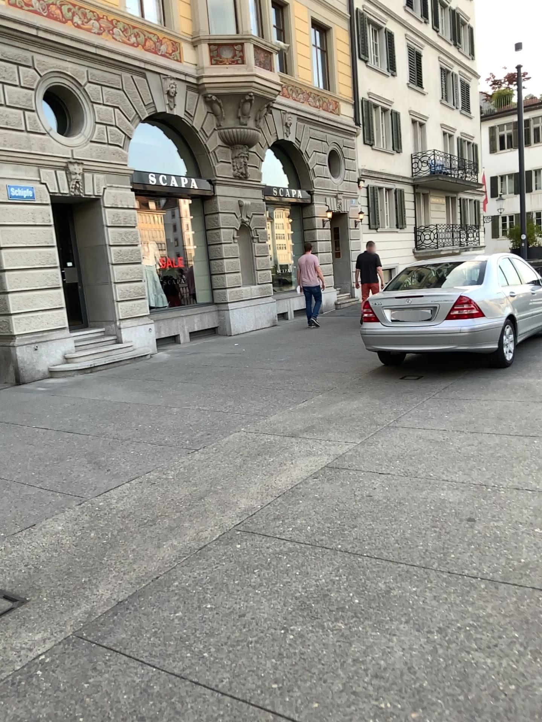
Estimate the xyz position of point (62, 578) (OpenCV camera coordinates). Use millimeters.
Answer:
(-1088, 1137, 3109)

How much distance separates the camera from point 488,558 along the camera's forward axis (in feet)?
9.35

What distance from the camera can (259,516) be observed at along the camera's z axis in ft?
11.9

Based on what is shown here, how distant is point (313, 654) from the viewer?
2273 millimetres

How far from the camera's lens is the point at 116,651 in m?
2.42

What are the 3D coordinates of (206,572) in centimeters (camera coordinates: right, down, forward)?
(-33, 107, 300)

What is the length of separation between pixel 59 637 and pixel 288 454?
2.44 m

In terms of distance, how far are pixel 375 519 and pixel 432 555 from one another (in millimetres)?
525

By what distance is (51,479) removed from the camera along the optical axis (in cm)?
452

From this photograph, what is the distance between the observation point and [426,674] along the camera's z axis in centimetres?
210

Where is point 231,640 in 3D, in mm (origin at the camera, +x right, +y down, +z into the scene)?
(-163, 1132, 2412)

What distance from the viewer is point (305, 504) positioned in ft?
12.2

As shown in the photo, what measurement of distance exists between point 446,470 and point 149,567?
6.72 feet

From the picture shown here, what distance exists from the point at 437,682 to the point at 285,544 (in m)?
1.27

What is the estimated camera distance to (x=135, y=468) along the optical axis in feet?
15.3

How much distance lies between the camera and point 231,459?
472 cm
